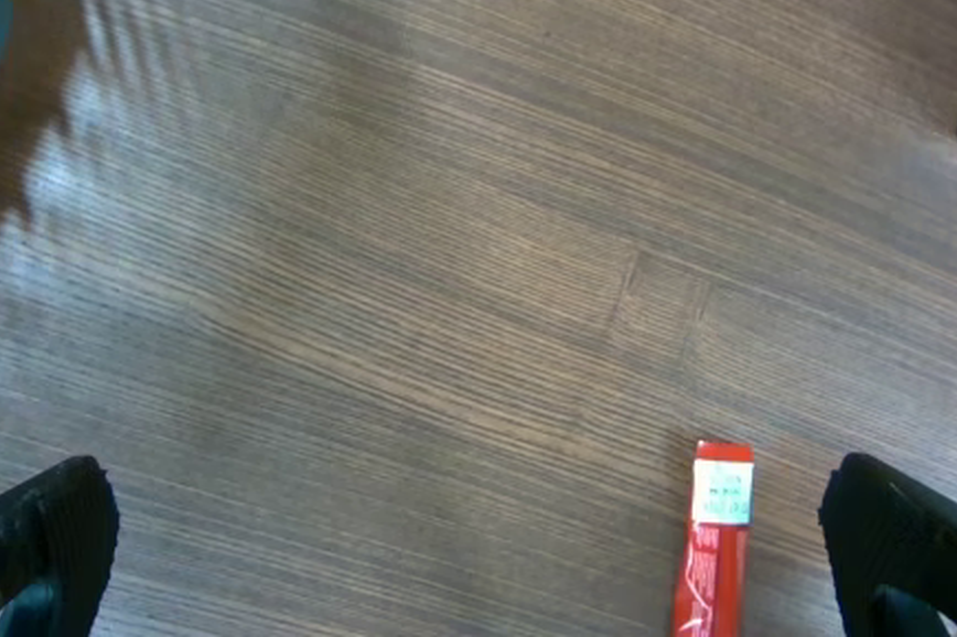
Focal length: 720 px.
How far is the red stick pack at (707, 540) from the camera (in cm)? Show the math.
True size ≈ 2.6 cm
Edges: (687, 538), (746, 544)
Size in pixels = √((746 − 687)² + (544 − 538)²) = 59 px
Depth = focal length × true size ÷ size in pixels = 720 × 2.6 ÷ 59 = 31.7 cm
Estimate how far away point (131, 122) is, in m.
0.287
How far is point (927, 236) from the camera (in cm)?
34.6
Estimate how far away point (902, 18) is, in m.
0.360
